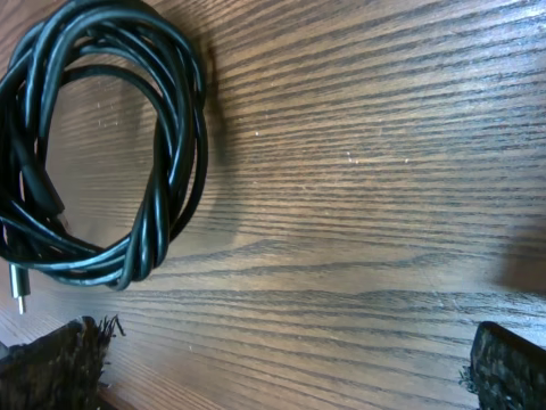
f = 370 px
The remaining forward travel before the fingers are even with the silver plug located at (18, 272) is 61 mm.
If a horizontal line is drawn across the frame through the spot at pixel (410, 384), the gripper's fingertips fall above it.
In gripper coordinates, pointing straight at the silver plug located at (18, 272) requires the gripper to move down.
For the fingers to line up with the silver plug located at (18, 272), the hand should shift 122 mm left.
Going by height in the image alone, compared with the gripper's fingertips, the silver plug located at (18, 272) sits higher.
